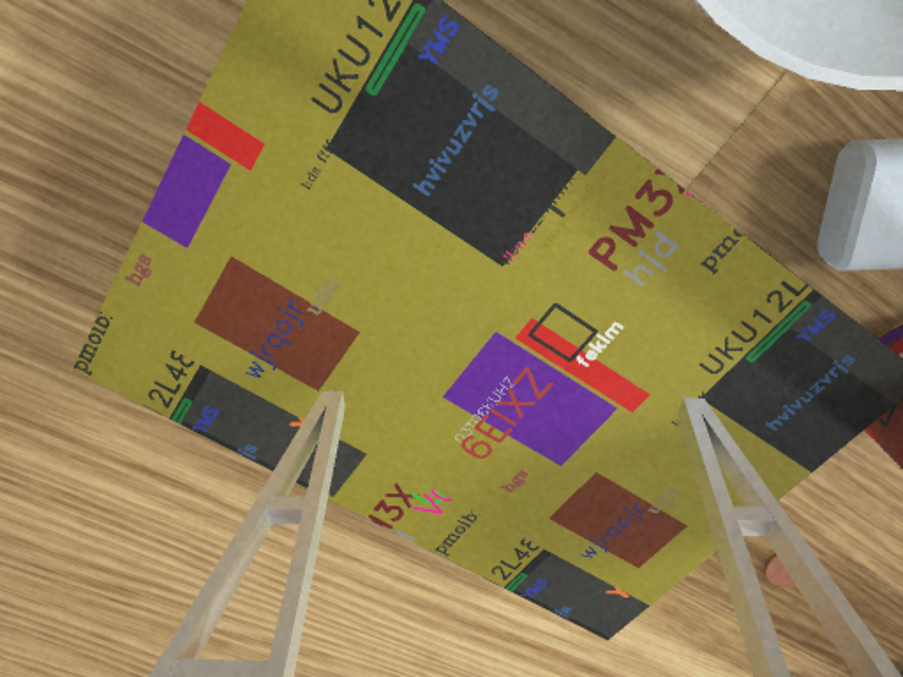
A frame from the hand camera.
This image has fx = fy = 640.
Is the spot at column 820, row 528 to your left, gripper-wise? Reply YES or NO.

NO.

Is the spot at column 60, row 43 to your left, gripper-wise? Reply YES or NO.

YES.

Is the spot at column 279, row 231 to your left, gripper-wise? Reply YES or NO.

YES.

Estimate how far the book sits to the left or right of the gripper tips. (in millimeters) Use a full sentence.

Relative to the jaws, the side-to-side position of the book is 9 mm left.

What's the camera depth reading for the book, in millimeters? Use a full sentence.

From where the picture was taken, the book is about 189 mm away.

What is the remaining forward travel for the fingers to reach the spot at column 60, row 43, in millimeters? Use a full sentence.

In the gripper's forward direction, the gap from the tips to the spot at column 60, row 43 measures 104 mm.

